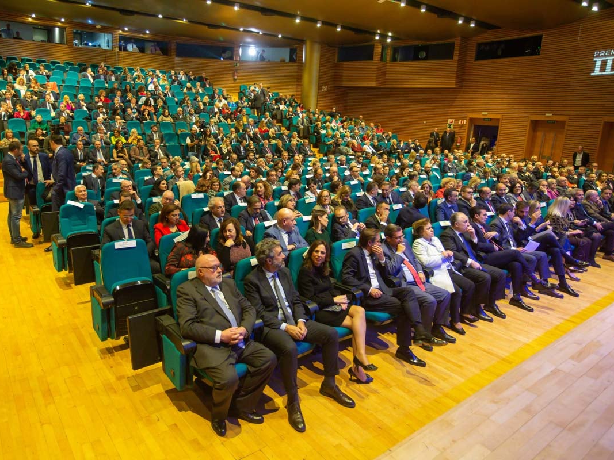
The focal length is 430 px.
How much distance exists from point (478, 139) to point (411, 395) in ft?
46.9

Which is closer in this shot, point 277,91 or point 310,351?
point 310,351

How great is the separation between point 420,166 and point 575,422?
696 centimetres

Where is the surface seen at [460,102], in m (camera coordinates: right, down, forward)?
(5.57, -4.63, 15.55)

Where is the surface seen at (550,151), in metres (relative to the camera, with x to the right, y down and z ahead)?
(7.53, -2.42, 13.17)

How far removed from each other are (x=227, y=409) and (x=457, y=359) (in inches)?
73.5

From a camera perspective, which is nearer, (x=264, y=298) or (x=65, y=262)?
(x=264, y=298)

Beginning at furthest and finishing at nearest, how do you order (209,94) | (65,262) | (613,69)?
1. (209,94)
2. (613,69)
3. (65,262)

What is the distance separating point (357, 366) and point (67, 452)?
177cm

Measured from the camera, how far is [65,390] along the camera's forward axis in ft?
8.98

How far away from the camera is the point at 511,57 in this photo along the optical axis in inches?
543

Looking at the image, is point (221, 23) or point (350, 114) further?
point (350, 114)

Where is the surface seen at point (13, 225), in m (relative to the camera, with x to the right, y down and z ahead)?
(-3.55, -0.06, 5.23)

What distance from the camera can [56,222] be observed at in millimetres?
5180

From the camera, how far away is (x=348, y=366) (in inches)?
126

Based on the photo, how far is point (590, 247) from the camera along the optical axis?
19.0 ft

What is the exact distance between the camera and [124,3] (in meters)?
12.8

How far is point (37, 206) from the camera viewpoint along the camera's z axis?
5454 mm

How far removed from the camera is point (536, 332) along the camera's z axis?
385 cm

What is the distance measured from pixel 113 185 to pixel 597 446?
5716mm

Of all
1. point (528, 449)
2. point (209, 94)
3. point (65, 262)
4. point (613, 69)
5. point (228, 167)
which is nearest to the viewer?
point (528, 449)

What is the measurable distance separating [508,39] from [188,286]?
582 inches

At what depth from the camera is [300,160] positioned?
7818 millimetres
